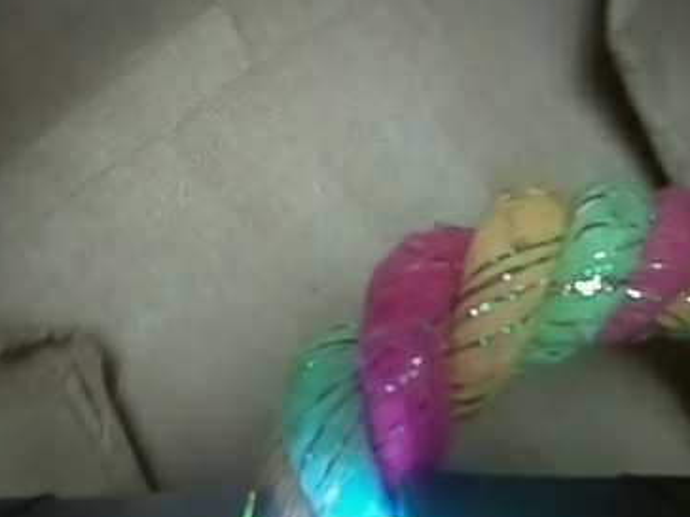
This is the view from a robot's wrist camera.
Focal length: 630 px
is the paper bag at pixel <116, 135> further away than 0.2 m from cam
Format: JSON
=> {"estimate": false}
What's the distance between the paper bag at pixel <116, 135> and the surface at <287, 324>? In meters, please. Format: JSON
=> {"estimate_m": 0.040}
camera to the surface at <211, 459> distance pls
In meters, please. Format: JSON
=> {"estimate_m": 0.097}
